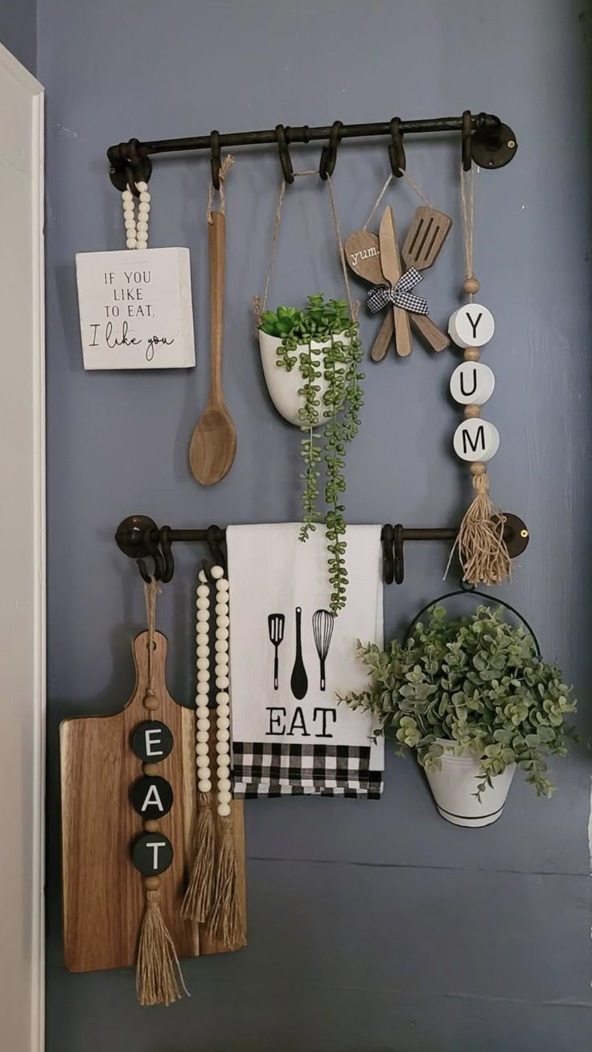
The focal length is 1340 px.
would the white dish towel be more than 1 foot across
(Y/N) N
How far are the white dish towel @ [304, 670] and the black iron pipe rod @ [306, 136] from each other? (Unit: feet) 1.9 feet
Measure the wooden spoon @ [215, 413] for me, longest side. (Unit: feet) 1.0 feet
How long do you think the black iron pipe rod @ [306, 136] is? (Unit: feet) 1.4 feet
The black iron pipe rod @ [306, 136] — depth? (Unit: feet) 4.7 feet
